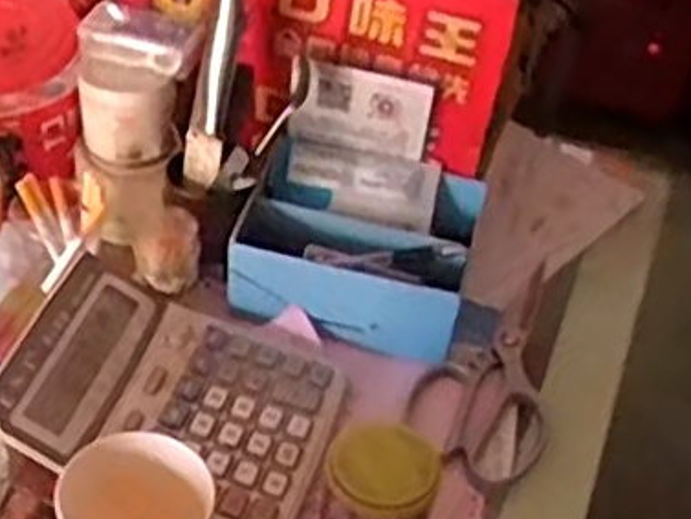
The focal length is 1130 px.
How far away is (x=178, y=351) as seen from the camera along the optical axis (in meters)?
0.72

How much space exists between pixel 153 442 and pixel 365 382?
7.26 inches

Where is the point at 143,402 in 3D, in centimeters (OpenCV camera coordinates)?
(-12.5, 8.8, 68.9)

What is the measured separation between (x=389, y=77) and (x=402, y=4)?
0.06 metres

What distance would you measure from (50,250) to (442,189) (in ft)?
0.90

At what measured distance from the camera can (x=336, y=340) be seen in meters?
0.76

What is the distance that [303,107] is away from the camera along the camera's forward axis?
78.5cm

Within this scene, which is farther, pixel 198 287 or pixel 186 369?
pixel 198 287

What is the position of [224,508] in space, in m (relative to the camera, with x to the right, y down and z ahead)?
(-0.071, 0.146, 0.650)

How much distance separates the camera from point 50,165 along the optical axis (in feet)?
2.63

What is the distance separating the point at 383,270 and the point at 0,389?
0.26 metres

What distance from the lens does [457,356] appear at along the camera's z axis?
0.75 meters

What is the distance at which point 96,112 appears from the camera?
0.78 metres

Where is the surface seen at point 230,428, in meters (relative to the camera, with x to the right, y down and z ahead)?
(-0.072, 0.104, 0.690)

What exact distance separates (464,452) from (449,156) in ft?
0.68

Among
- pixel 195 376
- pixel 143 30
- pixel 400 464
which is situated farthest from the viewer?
pixel 143 30

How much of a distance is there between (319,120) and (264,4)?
84mm

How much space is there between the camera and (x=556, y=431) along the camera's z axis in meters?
0.99

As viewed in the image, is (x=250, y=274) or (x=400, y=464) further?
(x=250, y=274)

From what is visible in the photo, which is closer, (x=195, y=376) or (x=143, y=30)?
(x=195, y=376)

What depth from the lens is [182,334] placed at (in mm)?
731

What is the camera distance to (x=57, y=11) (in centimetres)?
82.0

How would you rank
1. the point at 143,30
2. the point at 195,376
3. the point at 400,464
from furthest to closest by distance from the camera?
the point at 143,30, the point at 195,376, the point at 400,464
